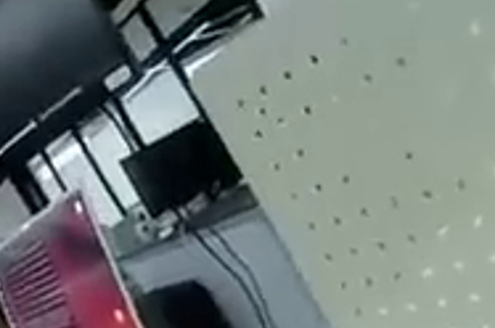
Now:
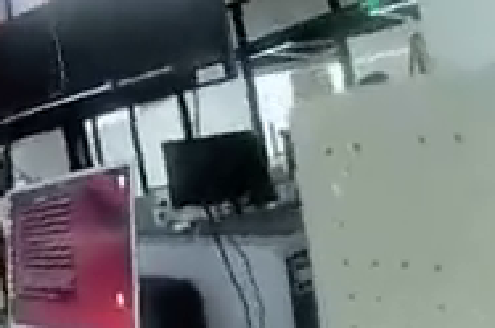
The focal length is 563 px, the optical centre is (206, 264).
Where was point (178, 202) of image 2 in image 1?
[155, 211]
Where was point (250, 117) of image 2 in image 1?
[194, 108]
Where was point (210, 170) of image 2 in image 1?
[171, 171]
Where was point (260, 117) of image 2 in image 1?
[201, 104]
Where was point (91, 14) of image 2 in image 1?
out of view
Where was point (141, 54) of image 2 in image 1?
[51, 84]
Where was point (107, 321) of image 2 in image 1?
out of view
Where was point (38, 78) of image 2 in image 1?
out of view
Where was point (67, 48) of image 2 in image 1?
out of view
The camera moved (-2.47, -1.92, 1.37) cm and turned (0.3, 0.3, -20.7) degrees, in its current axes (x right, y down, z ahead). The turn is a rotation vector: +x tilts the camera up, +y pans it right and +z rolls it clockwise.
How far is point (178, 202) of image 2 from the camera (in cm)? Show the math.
Same point in image 1: (155, 211)
Lens distortion: small
Corrected for the turn = (155, 211) rotated by (-0.3, -0.3, 20.7) degrees = (174, 199)
Shift in x = 174 − 178 = -4 px, too small to triangulate
Depth ≈ 302.7 cm
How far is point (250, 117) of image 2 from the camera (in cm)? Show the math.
Same point in image 1: (194, 108)
Lens distortion: small
Corrected for the turn = (194, 108) rotated by (-0.3, -0.3, 20.7) degrees = (246, 116)
Shift in x = 246 − 250 = -4 px, too small to triangulate
Depth ≈ 493.2 cm
